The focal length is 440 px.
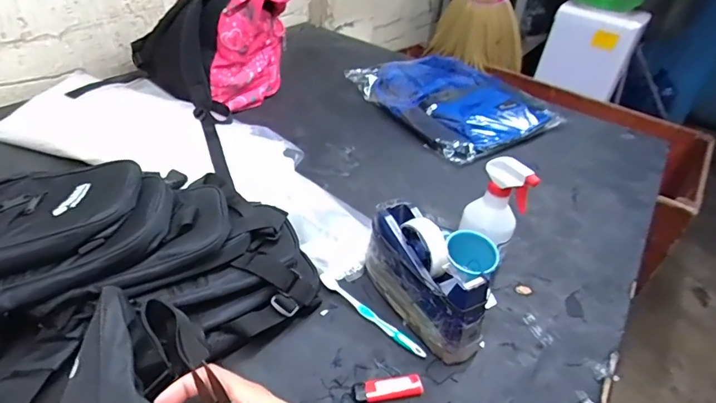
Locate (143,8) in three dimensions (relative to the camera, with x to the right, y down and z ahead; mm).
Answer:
(-552, -497, 1137)

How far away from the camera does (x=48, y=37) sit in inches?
39.02

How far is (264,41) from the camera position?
97.2 centimetres

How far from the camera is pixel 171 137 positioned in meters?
0.83

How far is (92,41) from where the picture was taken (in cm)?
107.1

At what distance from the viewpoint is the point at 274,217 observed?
62.3 cm

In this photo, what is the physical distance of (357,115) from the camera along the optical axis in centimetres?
109.6

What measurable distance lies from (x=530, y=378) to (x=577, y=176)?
0.53 metres

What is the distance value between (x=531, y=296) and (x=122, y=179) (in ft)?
1.92

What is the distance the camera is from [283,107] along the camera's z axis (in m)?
1.11

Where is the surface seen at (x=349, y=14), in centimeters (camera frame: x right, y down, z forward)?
(-3.2, -69.9, 165.6)

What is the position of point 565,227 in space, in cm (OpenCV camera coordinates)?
(38.1, 4.8, 81.4)

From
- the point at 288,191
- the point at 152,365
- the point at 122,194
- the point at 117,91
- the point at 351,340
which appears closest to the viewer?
the point at 152,365

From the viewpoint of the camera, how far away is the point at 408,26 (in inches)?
90.77

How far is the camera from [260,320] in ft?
1.73

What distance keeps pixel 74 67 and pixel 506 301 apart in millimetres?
1088

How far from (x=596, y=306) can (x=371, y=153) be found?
51.4 cm

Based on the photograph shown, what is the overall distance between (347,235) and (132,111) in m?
0.53

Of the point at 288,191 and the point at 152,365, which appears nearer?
the point at 152,365

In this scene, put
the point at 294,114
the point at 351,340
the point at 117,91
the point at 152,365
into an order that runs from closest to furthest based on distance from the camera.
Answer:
the point at 152,365
the point at 351,340
the point at 117,91
the point at 294,114

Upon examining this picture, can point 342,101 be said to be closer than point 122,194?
No

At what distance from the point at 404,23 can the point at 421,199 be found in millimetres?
1700

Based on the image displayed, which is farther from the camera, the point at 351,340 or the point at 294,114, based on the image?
the point at 294,114
